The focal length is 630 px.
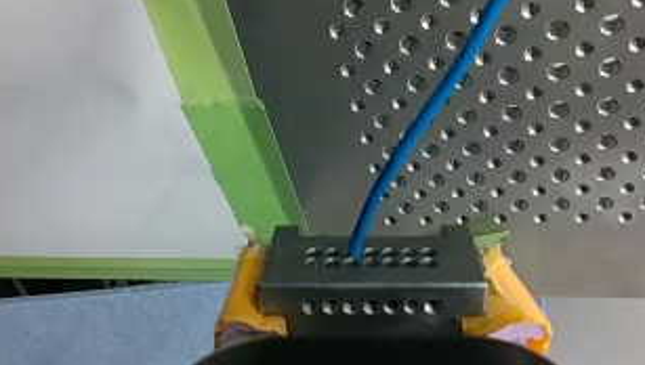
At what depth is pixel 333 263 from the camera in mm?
124

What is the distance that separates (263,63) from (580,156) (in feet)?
0.52

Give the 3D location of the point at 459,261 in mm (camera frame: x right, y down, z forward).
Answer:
(27, 15, 122)

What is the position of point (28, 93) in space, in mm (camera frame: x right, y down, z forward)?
(-158, -48, 353)

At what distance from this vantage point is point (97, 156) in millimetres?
376

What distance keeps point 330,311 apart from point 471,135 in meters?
0.20

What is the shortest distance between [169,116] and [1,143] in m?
0.12

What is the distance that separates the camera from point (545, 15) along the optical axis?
24.9cm

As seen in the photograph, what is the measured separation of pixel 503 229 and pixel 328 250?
0.764 feet

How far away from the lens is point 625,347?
49.7 centimetres

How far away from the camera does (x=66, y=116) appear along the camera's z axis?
35.8 cm

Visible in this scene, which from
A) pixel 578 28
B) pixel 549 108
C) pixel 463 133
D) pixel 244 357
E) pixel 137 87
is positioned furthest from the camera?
pixel 137 87

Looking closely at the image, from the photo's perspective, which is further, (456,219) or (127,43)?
(456,219)

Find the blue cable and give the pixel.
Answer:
(435, 112)

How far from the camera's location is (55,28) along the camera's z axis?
0.32m

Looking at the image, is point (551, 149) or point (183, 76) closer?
point (551, 149)

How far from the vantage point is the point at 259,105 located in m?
0.32

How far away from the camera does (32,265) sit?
483 mm
